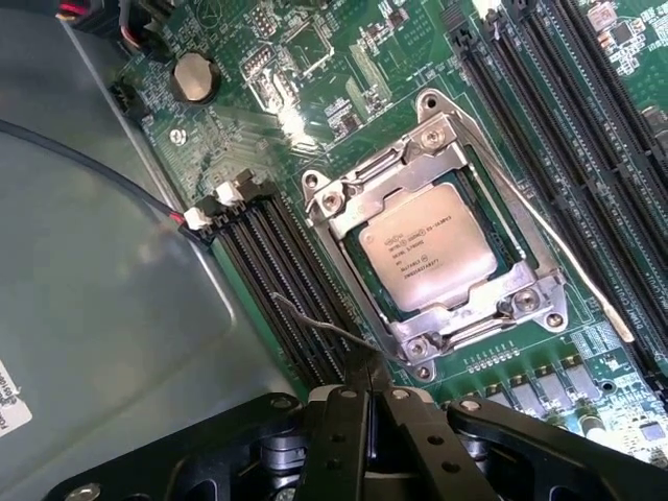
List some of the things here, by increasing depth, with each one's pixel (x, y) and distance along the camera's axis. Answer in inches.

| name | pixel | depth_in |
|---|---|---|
| black memory slot | [582, 41] | 5.2 |
| black memory slot | [647, 225] | 5.3 |
| green motherboard | [570, 97] | 5.3 |
| black memory slot | [524, 86] | 5.5 |
| metal CPU socket | [427, 247] | 6.2 |
| silver CPU processor | [418, 234] | 6.2 |
| black memory slot | [280, 214] | 7.1 |
| black memory slot | [286, 265] | 7.2 |
| black memory slot | [277, 278] | 7.3 |
| black memory slot | [259, 261] | 7.4 |
| black cable | [295, 313] | 7.4 |
| black memory slot | [252, 278] | 7.4 |

